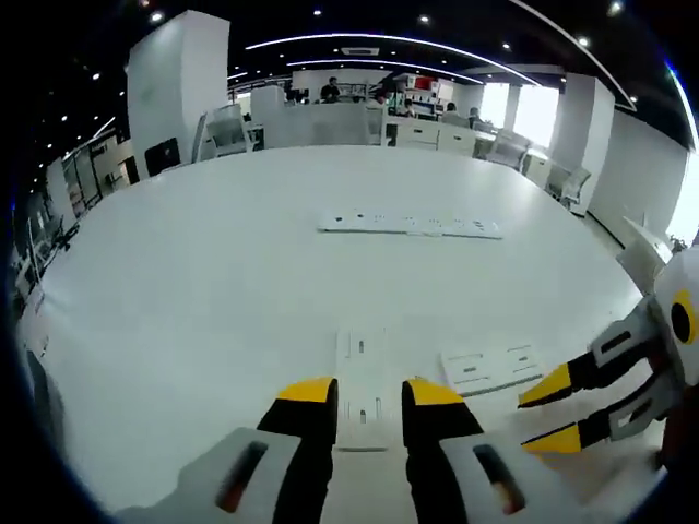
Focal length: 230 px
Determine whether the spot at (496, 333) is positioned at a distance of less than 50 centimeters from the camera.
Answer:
yes
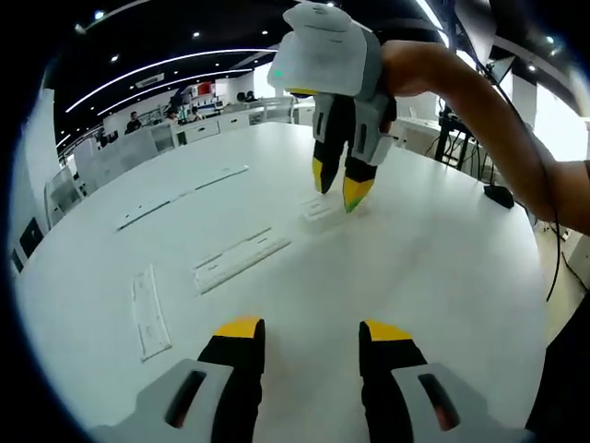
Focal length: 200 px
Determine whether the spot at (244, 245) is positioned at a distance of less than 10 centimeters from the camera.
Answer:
no
